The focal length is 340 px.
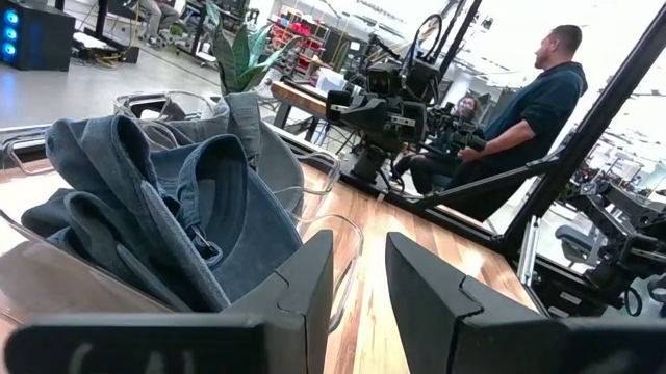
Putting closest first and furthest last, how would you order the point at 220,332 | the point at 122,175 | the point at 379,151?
the point at 220,332
the point at 122,175
the point at 379,151

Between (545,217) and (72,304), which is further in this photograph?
(545,217)

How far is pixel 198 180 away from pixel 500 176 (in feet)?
2.096

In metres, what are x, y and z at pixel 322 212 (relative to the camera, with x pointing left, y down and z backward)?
(0.023, 0.039, -0.585)

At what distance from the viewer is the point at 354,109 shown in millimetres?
551

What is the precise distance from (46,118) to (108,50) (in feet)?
6.704

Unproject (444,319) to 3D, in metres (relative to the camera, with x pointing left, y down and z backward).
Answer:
(-0.021, 0.025, -0.065)

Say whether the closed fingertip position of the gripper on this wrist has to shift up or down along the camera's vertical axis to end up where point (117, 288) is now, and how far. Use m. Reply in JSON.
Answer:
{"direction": "down", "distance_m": 0.038}

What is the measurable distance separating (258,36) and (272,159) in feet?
1.106

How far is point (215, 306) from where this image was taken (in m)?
0.201

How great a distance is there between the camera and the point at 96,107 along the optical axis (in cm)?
278.8

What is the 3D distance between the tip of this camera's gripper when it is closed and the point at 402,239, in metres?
0.015

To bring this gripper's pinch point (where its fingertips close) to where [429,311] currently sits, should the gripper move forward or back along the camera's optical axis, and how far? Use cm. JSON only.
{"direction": "back", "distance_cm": 3.7}

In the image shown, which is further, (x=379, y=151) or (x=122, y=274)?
(x=379, y=151)

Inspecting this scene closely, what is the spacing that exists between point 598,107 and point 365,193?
0.489 m

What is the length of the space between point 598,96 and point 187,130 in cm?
77.2

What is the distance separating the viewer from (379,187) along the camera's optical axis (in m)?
0.798

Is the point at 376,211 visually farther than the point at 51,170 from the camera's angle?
Yes

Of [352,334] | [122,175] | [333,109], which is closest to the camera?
[122,175]

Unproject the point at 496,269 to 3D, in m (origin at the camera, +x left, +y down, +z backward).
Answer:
(-0.331, 0.163, -0.688)

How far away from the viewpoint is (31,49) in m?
2.913

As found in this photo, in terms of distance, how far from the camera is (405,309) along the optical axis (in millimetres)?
87

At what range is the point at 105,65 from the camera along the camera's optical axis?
3.802 meters

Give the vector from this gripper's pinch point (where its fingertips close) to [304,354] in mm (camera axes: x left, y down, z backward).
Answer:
(15, 7, 56)

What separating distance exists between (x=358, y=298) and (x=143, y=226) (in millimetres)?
274

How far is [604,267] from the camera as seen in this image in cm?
79.3

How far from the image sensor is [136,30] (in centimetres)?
464.0
